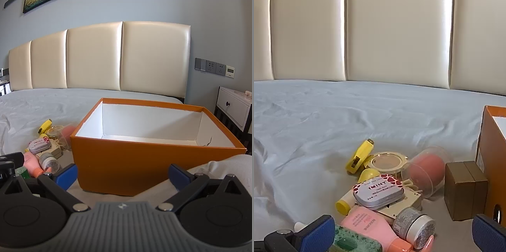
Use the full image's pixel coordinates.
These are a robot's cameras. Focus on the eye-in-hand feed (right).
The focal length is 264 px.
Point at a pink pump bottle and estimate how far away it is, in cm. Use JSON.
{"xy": [383, 232], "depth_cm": 26.4}
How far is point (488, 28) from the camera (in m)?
0.84
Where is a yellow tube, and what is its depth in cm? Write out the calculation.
Location: (361, 152)
Endpoints: (349, 174), (373, 140)
Size in pixels = sqrt((373 - 349)^2 + (174 - 140)^2) = 42 px
Actual size ≈ 6.7 cm
Depth = focal length * actual size / size in pixels = 264 * 6.7 / 42 = 42.1 cm
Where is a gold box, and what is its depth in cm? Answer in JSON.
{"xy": [465, 190], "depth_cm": 30.1}
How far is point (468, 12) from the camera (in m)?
0.83
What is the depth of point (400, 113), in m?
0.70
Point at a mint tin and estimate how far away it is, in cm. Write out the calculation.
Location: (379, 190)
Endpoints: (356, 201), (401, 183)
Size in pixels = sqrt((401 - 356)^2 + (201 - 183)^2) = 48 px
Actual size ≈ 5.8 cm
Depth = focal length * actual size / size in pixels = 264 * 5.8 / 48 = 31.9 cm
